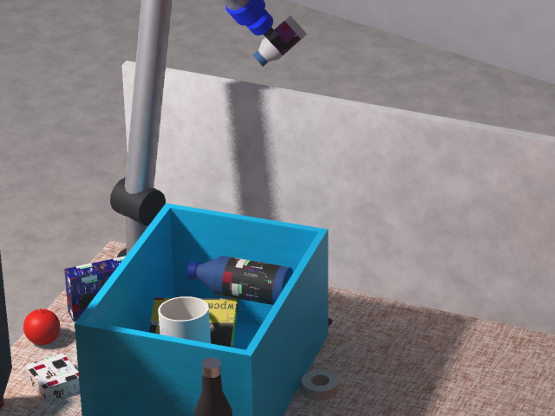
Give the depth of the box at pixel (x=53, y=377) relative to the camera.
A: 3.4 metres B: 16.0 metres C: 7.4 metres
A
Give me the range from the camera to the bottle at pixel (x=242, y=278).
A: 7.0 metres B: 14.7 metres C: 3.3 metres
C
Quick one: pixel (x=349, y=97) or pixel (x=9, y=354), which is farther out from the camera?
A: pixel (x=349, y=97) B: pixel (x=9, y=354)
A
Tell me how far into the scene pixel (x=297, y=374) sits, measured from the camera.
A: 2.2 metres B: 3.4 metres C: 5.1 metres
B
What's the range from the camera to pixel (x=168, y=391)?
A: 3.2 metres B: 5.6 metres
A
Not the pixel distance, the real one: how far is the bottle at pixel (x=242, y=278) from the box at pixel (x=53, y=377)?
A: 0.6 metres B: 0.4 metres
B
